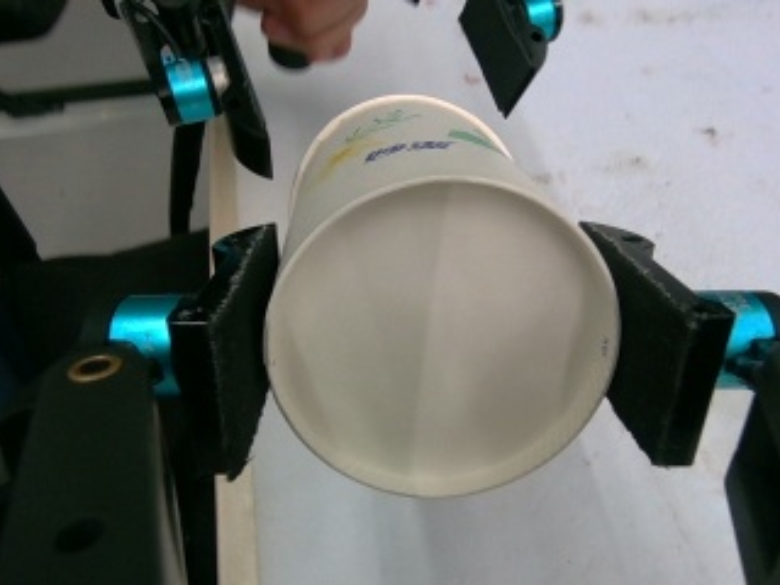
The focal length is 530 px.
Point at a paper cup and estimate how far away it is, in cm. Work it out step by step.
Pixel: (444, 310)
Opposite edges: (290, 426), (544, 198)
Size in the image = √((544 − 290)² + (426 − 198)²) = 341 px
True size ≈ 5.4 cm
Distance from the camera = focal length × true size / size in the image = 530 × 5.4 / 341 = 8.4 cm
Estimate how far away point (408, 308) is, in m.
0.081
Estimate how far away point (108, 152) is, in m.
1.218
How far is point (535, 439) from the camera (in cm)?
8.9
